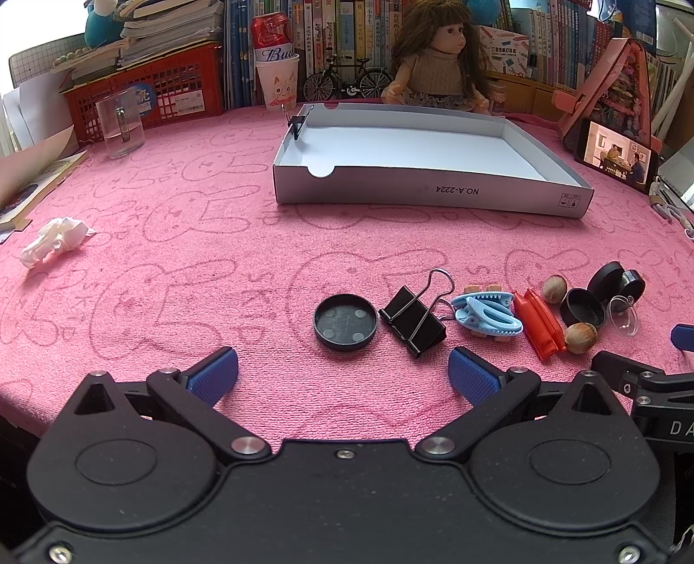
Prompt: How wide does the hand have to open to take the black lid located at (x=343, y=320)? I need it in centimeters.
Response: 3.4

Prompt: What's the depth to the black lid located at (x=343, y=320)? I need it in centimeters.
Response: 17.4

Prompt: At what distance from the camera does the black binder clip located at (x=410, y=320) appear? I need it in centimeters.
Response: 16.6

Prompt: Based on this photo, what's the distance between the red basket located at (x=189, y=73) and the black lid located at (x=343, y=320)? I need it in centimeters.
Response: 58.4

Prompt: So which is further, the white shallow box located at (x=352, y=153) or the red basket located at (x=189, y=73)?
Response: red basket

